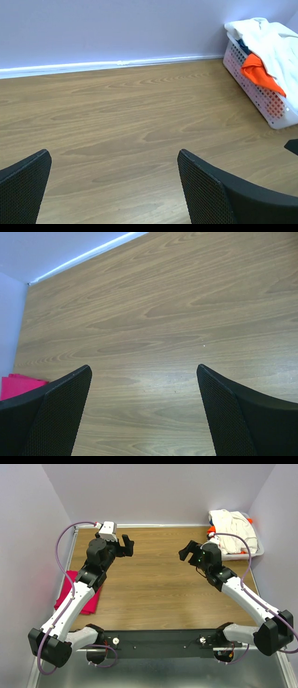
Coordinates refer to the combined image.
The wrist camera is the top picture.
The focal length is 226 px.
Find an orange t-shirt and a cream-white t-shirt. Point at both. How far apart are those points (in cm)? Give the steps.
Orange t-shirt: pixel (259, 72), depth ≈ 57.8 cm
Cream-white t-shirt: pixel (281, 49), depth ≈ 62.0 cm
Gap in the image plane ≈ 11.7 cm
Depth gap = 62.0 - 57.8 = 4.2 cm
Distance = √(gap in the image plane² + depth gap²) = √(11.7² + 4.2²) = 12.4 cm
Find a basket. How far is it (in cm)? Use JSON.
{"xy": [259, 95], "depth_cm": 62.3}
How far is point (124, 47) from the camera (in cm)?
62.9
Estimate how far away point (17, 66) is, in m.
0.577
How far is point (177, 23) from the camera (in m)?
0.613
